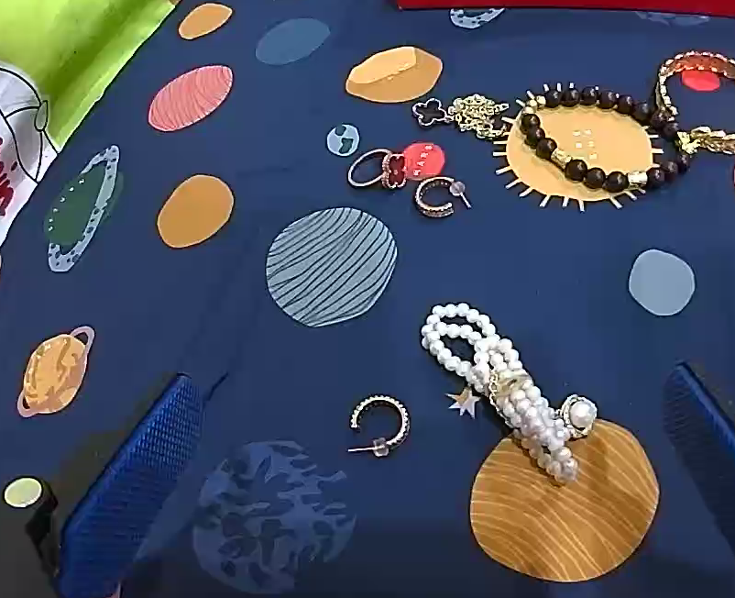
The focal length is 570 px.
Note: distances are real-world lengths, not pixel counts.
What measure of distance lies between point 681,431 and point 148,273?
0.643 ft

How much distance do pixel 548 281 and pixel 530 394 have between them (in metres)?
0.046

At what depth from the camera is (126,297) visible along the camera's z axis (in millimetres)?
215

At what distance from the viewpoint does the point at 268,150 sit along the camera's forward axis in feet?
0.783

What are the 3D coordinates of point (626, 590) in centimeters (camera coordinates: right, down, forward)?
(6.9, 8.5, 13.2)

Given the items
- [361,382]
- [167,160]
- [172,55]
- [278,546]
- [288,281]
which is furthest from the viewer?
[172,55]

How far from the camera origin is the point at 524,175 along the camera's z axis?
207 millimetres

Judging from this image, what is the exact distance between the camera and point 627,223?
18.7 centimetres

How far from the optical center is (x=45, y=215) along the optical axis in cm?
25.2

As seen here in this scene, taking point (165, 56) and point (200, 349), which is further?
point (165, 56)

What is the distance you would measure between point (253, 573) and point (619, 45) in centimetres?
26.8

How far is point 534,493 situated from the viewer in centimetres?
15.3

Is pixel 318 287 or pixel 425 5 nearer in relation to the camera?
pixel 318 287

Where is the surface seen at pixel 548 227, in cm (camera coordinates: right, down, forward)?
(6.5, -2.5, 19.4)

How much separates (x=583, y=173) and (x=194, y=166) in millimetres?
168

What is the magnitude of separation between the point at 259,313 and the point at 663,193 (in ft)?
0.515

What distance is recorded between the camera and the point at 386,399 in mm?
174

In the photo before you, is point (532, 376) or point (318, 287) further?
point (318, 287)

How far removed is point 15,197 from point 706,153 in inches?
13.80

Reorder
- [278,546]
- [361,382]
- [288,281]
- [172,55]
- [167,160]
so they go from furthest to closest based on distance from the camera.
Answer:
[172,55] → [167,160] → [288,281] → [361,382] → [278,546]

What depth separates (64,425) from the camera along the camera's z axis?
0.629ft

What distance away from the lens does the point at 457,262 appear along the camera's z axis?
0.637 feet

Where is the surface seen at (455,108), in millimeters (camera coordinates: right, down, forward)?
(37, -82, 231)
